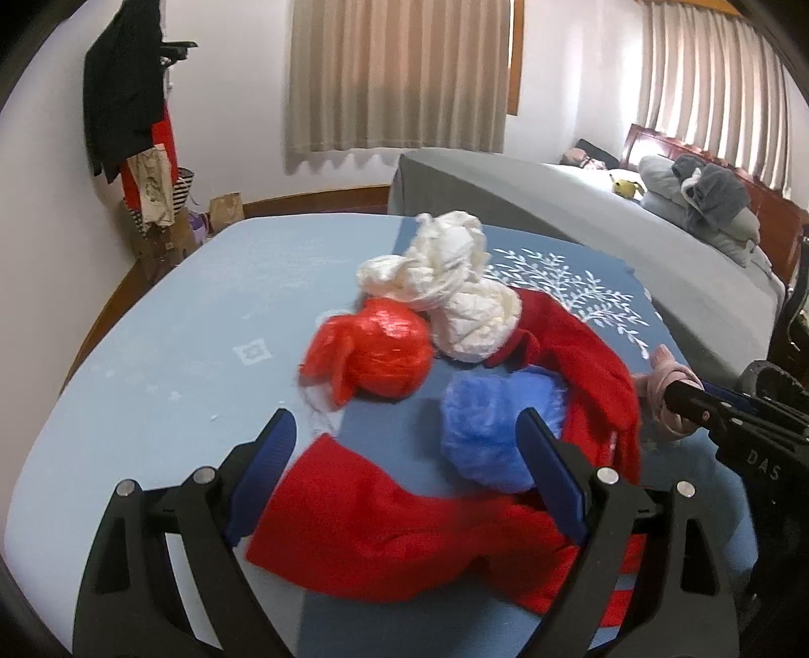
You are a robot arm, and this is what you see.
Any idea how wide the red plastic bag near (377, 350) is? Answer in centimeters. 6.0 centimeters
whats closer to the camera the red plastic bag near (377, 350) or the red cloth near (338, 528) the red cloth
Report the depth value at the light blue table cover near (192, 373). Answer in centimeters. 18.0 centimeters
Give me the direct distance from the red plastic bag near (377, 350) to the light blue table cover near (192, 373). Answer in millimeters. 140 millimeters
